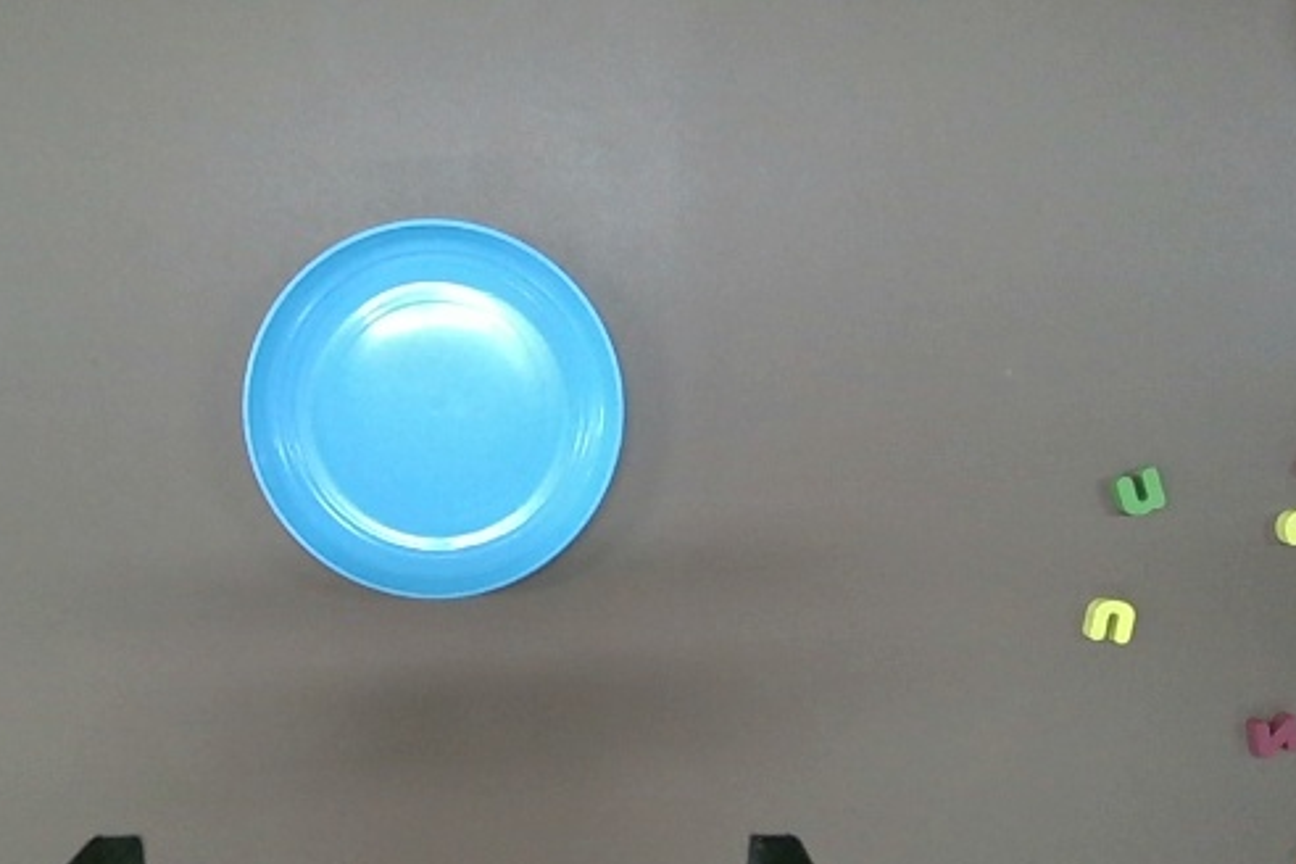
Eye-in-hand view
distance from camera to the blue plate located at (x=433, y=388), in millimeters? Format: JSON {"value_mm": 547}
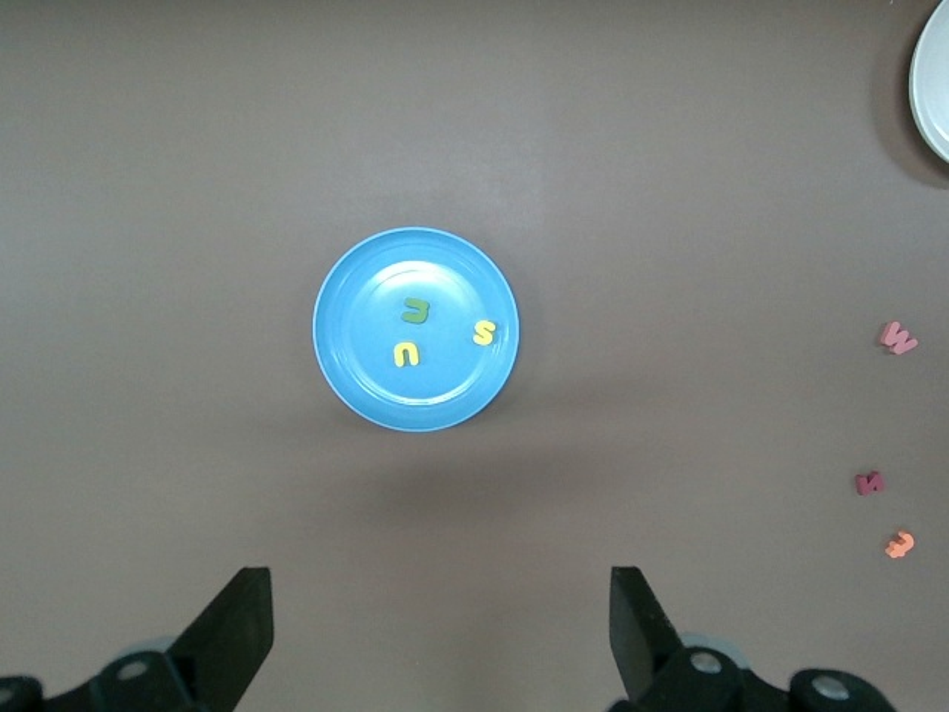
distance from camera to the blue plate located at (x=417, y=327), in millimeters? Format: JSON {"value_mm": 570}
